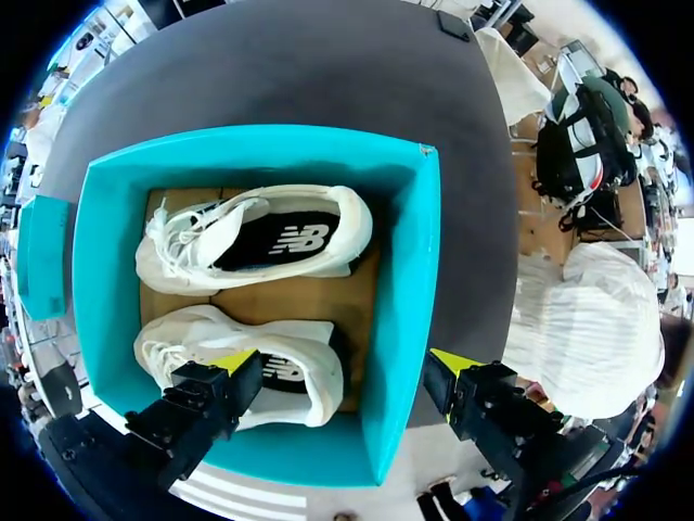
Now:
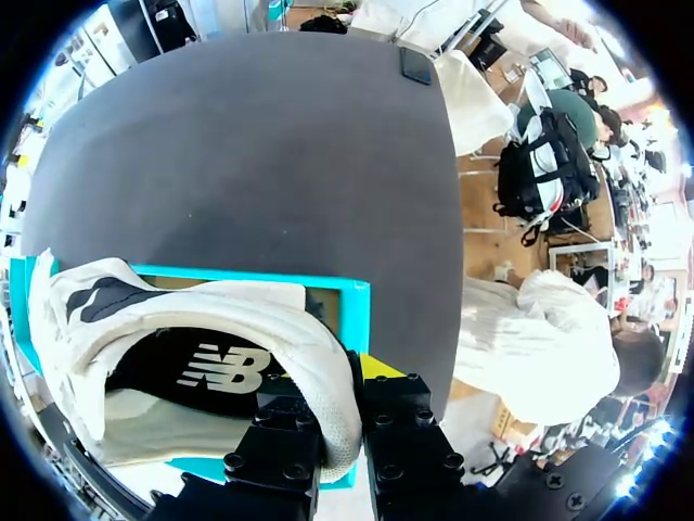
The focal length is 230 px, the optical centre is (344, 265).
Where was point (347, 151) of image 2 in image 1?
[392, 79]
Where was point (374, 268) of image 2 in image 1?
hidden
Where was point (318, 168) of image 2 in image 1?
[361, 90]
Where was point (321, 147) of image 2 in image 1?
[364, 73]
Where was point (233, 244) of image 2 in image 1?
hidden
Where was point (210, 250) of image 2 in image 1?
hidden
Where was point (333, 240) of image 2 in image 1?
hidden
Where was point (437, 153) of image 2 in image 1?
[483, 97]
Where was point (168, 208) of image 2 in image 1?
[191, 128]
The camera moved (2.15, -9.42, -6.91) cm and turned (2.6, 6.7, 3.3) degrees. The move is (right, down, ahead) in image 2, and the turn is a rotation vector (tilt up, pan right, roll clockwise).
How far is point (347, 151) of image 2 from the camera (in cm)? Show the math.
In image 1: (392, 79)
Lens distortion: too large to triangulate
Depth ≈ 36.7 cm
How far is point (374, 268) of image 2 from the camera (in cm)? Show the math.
In image 1: hidden, so can't triangulate
Depth ≈ 36.7 cm
